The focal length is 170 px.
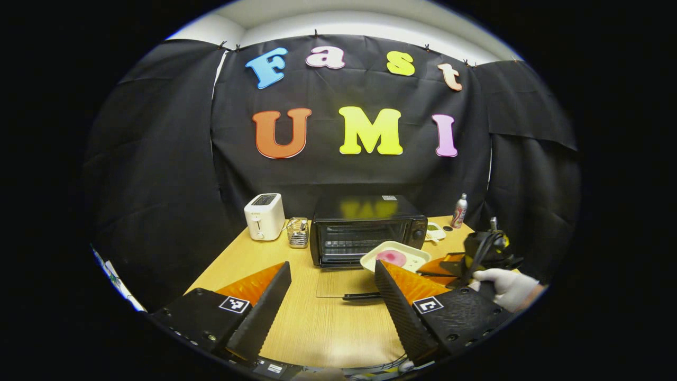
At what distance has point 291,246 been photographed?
56.4 cm

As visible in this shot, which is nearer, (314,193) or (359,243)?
(359,243)

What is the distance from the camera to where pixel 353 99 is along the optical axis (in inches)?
28.22

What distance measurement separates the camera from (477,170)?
773 millimetres

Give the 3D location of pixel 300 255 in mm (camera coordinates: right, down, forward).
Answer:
(-120, 230, 523)

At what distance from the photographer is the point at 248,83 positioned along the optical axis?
0.63 metres

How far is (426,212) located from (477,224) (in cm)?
48.9

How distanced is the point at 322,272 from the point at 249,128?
0.80 meters

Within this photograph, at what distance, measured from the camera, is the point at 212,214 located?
71.0 cm

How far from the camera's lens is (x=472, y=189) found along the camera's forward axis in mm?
808

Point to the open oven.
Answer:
(365, 228)

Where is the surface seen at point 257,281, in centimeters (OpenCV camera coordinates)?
(-5.9, 7.3, 10.0)

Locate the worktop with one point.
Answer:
(317, 322)

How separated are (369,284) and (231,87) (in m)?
1.17

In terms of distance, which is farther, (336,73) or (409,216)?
(336,73)

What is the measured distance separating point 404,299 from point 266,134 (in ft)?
2.85

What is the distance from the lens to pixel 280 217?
2.206 feet

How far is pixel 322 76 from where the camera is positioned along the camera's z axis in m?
0.68

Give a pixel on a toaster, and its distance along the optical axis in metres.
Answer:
(264, 216), 0.559 metres

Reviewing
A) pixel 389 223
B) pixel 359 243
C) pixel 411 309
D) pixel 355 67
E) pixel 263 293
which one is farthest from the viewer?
pixel 355 67
